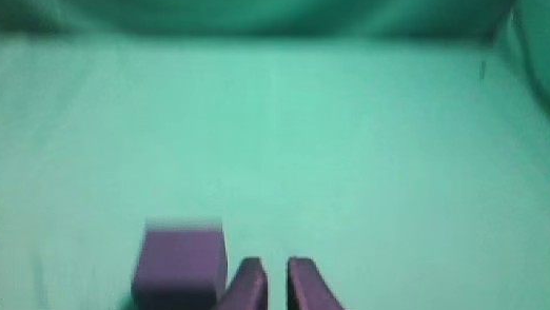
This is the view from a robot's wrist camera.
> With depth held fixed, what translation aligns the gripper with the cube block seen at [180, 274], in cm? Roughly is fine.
Slide 6cm left and 14cm down.
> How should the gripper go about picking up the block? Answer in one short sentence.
Open the fingers wide enough, line them up with two opposite sides of the block, then close gently and lift.
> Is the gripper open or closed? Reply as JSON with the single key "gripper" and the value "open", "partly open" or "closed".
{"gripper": "partly open"}
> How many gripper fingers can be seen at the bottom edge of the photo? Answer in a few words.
Two gripper fingers.
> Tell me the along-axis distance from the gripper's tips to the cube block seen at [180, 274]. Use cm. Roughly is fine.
17cm from the fingertips.
